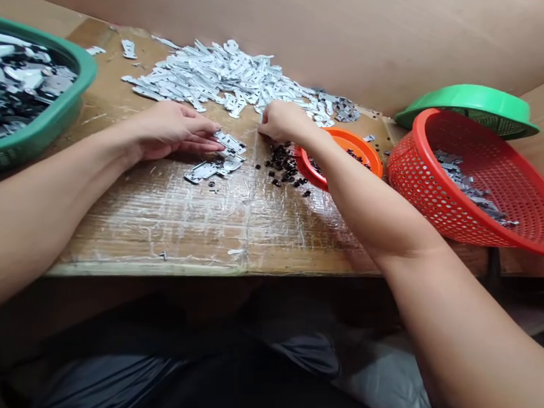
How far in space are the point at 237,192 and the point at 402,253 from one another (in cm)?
24.9

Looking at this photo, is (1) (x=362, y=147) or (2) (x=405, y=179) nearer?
(2) (x=405, y=179)

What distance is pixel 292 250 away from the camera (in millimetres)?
354

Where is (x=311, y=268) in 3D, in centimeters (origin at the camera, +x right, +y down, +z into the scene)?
(5.9, 12.3, 35.2)

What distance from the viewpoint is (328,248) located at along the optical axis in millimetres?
377

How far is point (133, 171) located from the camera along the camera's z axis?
331mm

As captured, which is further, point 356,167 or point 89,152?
point 356,167

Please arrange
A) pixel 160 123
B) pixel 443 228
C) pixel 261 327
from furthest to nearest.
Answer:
1. pixel 261 327
2. pixel 443 228
3. pixel 160 123

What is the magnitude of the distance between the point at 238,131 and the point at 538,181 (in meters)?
0.71

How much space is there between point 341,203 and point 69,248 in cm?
32.6

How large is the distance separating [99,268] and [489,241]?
0.57 m

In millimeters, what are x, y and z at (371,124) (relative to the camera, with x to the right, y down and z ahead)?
(269, -284, 605)

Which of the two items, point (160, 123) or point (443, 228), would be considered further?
point (443, 228)

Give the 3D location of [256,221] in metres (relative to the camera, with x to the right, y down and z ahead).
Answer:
(-0.022, 0.035, 0.357)

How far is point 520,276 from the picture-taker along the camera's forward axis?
1.747 feet

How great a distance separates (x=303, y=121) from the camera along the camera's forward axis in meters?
0.34

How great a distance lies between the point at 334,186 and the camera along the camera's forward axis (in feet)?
1.07

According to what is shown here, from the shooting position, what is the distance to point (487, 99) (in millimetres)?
441

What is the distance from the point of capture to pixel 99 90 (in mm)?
364

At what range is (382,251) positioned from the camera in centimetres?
29.4

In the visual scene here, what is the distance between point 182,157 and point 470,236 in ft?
1.68

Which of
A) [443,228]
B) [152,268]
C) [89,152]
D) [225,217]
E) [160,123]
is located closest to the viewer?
[89,152]

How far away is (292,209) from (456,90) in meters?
0.49
